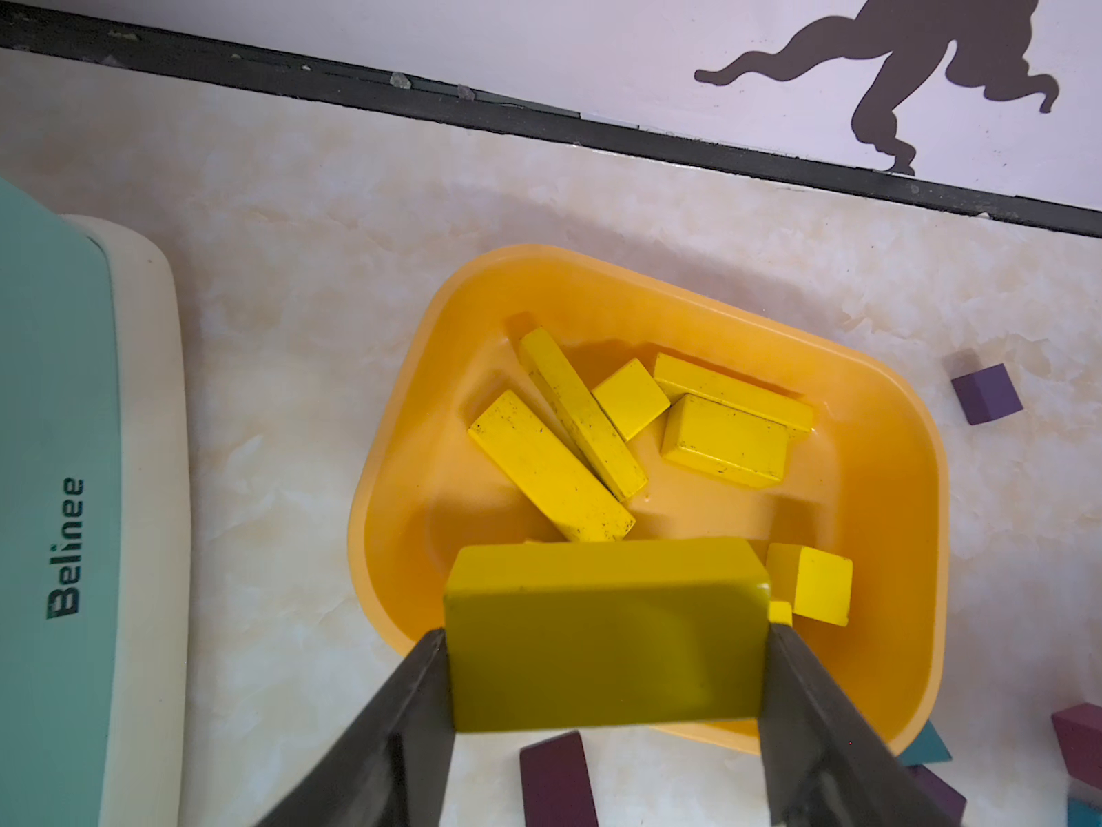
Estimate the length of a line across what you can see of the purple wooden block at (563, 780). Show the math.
Physical size ≈ 2.9 cm
Edges: (522, 784), (588, 778)
Size in pixels = √((588 - 522)² + (784 - 778)²) = 66 px
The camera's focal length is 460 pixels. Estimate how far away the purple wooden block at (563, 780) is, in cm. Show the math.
Depth = focal length · physical size / size in pixels = 460 · 2.9 / 66 = 20.2 cm
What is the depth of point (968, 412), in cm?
30.4
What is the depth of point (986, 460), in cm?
30.1
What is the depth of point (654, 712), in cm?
8.7
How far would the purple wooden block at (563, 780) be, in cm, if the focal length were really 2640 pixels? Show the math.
Depth = focal length · physical size / size in pixels = 2640 · 2.9 / 66 = 116.0 cm
